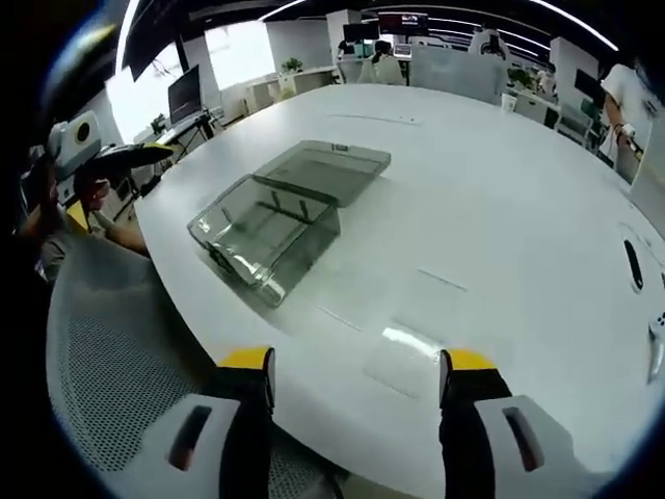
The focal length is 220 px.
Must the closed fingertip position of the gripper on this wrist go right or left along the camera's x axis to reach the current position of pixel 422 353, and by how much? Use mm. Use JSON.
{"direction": "right", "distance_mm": 46}

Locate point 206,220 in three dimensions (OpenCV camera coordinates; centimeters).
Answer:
(-18.9, -4.3, 24.1)

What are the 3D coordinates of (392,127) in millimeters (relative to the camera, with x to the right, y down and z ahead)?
(96, -291, 439)

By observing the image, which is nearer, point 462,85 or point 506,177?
point 506,177

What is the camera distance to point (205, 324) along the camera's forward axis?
187 mm

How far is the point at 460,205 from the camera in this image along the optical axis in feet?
0.838

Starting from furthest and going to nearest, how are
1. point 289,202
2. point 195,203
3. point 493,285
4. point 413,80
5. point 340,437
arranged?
point 413,80
point 195,203
point 289,202
point 493,285
point 340,437

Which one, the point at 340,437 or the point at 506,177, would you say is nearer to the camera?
the point at 340,437

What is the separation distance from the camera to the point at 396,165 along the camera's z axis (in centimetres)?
32.6

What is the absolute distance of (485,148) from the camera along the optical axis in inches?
14.22

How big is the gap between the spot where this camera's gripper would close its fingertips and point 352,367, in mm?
45

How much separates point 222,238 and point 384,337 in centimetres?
24.2

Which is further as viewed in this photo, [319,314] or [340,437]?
[319,314]

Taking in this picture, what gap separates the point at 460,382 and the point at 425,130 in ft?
1.638

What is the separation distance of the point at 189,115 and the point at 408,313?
3.533ft

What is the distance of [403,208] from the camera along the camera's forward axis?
26.1 centimetres

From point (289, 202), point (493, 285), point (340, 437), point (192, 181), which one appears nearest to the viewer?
point (340, 437)

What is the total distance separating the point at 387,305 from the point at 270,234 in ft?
0.533

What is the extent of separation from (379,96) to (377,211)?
70.9 cm

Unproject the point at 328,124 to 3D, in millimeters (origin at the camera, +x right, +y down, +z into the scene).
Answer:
(-56, -335, 494)

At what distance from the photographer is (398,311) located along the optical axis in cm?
18.1

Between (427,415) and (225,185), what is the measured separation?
0.459m

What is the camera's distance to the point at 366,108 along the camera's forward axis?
22.28 inches

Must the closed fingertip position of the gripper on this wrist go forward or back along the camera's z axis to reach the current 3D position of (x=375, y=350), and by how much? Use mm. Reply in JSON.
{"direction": "forward", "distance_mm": 35}

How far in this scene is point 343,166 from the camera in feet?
1.007

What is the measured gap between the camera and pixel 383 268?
0.210 meters

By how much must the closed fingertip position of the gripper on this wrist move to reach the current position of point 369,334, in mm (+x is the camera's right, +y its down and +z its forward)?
(4, 11, 44)
